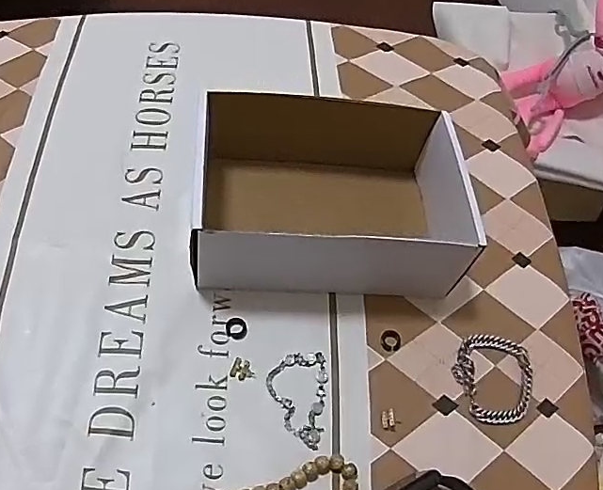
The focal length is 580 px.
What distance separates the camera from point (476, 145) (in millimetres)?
502

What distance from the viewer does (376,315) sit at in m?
0.390

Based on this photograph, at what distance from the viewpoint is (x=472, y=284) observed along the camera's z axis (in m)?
0.418

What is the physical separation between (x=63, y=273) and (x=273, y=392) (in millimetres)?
163

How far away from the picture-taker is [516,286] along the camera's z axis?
0.425 m

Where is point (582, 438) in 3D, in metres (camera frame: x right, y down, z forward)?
(0.209, 0.127, 0.366)

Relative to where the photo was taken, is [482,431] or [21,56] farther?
[21,56]

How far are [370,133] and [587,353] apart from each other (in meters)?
0.539

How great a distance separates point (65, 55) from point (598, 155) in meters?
0.853

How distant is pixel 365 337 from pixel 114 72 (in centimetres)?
31.6

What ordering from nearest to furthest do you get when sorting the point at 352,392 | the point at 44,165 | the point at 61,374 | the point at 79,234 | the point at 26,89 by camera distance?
the point at 61,374 → the point at 352,392 → the point at 79,234 → the point at 44,165 → the point at 26,89

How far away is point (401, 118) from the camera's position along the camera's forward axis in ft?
1.367

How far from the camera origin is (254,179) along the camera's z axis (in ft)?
1.421

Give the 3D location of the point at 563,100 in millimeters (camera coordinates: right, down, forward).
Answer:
(475, -271, 944)

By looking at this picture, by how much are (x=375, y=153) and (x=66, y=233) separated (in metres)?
0.239

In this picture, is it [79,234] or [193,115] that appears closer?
[79,234]

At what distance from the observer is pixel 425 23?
4.565 ft

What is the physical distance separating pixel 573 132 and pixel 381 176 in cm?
66.7

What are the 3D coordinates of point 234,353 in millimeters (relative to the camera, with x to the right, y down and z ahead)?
(-42, 68, 358)

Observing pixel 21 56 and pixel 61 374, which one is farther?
pixel 21 56

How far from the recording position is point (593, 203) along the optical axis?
951 millimetres

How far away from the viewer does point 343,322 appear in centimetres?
38.3

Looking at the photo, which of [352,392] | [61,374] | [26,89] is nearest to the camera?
[61,374]
